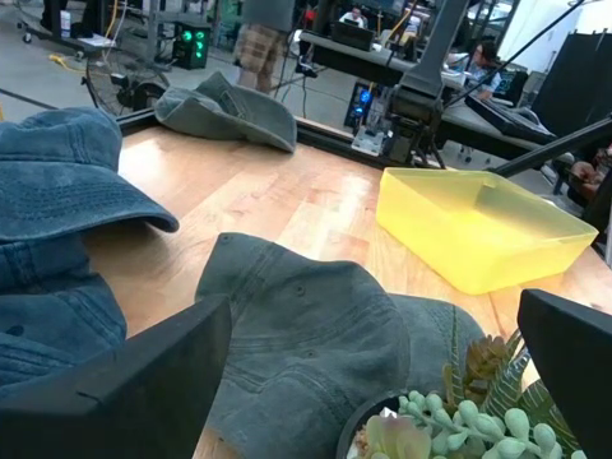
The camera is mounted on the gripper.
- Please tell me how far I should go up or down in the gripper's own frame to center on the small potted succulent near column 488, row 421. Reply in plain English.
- It's 57 mm down in the gripper's frame.
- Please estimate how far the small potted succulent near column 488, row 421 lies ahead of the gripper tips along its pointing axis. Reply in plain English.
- About 18 mm along the axis.
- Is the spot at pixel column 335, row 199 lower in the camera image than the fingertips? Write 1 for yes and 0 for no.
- 0.
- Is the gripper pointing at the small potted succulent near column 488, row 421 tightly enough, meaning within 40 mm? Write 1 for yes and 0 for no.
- 0
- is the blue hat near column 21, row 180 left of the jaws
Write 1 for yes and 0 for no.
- 1
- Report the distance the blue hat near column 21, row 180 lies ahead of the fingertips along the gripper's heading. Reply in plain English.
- About 147 mm.
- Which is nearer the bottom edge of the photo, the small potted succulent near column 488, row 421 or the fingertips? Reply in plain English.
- The small potted succulent near column 488, row 421 is nearer the bottom of the photo than the fingertips.
